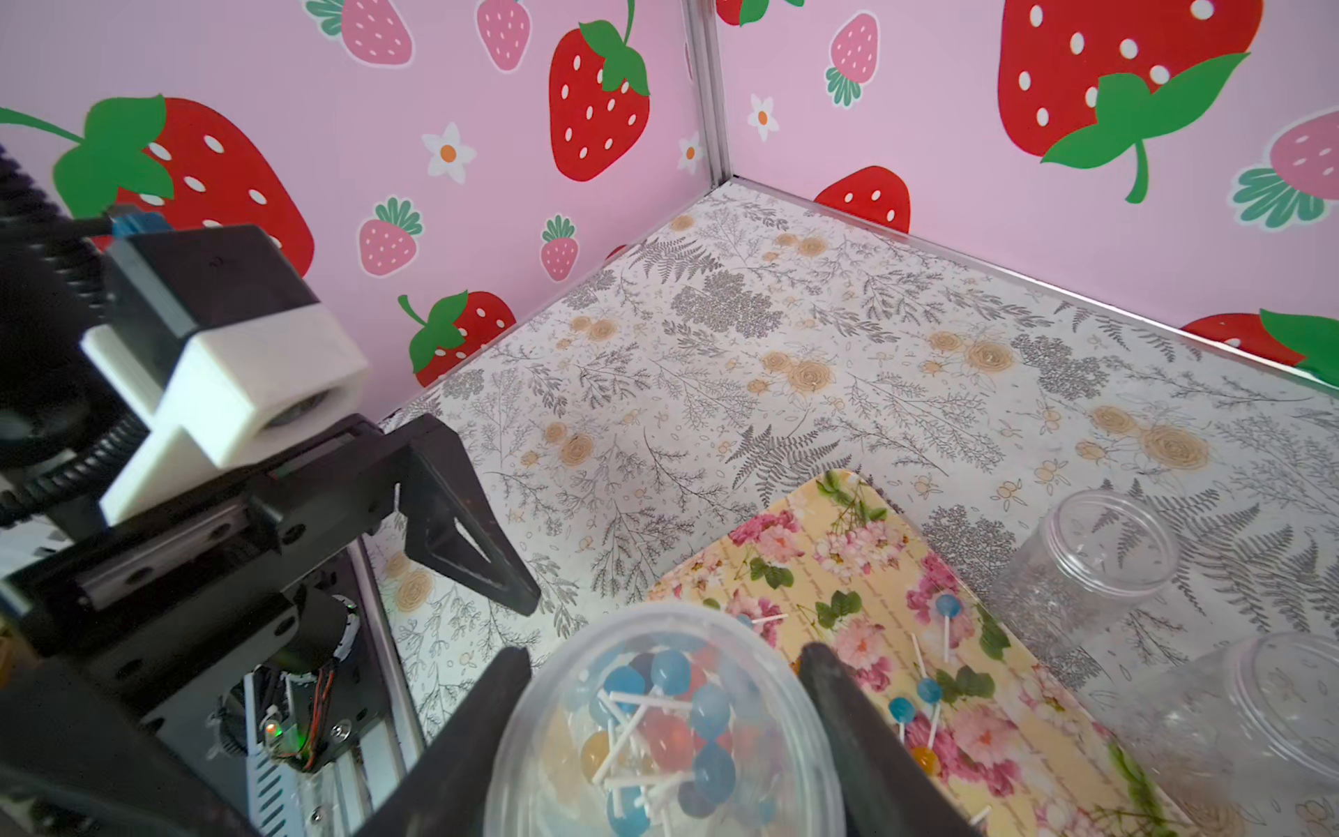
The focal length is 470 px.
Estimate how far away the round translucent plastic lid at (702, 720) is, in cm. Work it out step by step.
Real size ≈ 5.2 cm
Opposite edges: (510, 720), (819, 720)
Size in the image = 819 - 510 = 309 px
Distance = focal length * real size / size in the image = 470 * 5.2 / 309 = 7.9 cm
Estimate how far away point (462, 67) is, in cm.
55.4
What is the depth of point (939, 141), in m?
0.542
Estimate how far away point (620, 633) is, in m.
0.089
